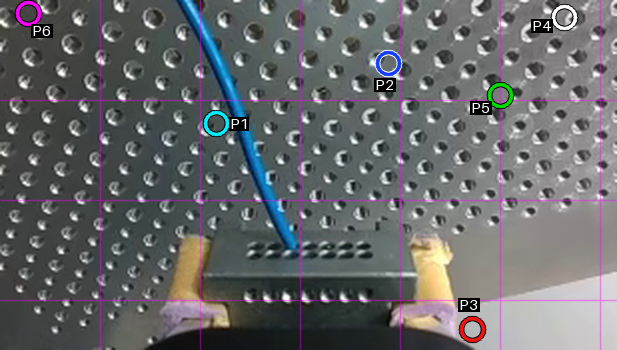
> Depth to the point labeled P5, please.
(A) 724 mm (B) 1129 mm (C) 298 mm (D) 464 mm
C
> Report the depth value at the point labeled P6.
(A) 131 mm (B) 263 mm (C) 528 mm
B
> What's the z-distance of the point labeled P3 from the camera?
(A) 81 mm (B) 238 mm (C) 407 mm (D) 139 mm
C
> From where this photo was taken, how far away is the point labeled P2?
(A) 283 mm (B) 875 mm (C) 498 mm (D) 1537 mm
A
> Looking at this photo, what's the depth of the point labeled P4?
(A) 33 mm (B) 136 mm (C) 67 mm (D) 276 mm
D
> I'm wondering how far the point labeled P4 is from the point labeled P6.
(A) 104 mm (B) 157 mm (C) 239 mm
C
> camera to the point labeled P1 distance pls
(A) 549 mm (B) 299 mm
B
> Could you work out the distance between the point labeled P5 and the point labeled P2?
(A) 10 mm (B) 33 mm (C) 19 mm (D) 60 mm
D
